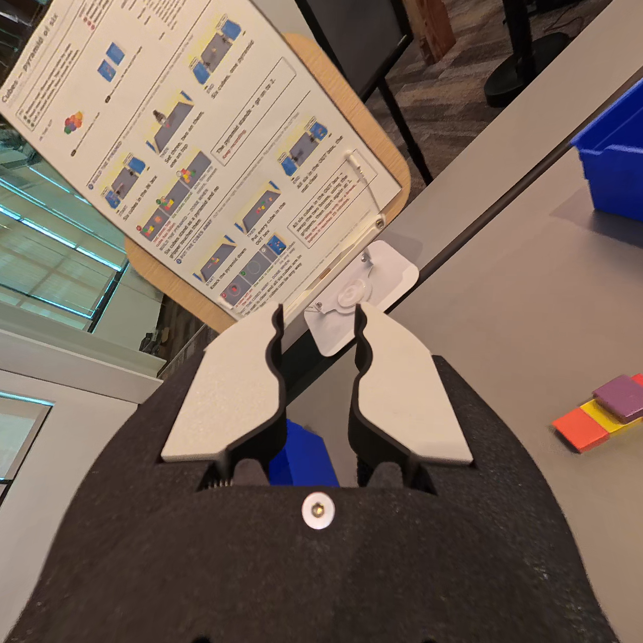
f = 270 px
Report the depth value at point column 315, row 329. Measure in meters.
0.545 metres

Report the depth value at point column 22, row 453. Measure in meters.
2.138 metres

Report the depth value at point column 293, row 263. Measure in meters.
0.367 metres

Report the depth value at point column 529, row 439. Measure in meters.
0.262 metres

Report the depth value at point column 106, row 311. Measure in meters.
3.771 metres

Report the depth value at point column 68, row 394. Measure in meters.
2.641 metres

